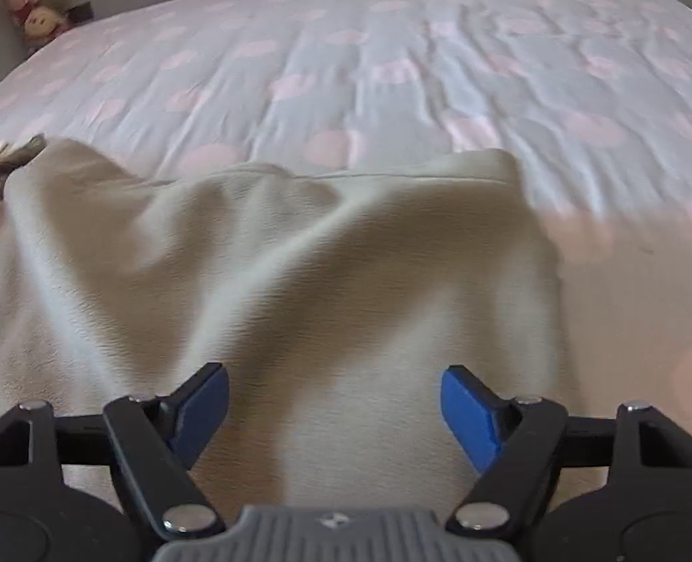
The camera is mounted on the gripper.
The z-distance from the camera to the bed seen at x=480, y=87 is 58.1cm.
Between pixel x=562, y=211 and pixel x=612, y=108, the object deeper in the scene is pixel x=612, y=108.
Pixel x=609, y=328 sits 32.9cm from the camera.
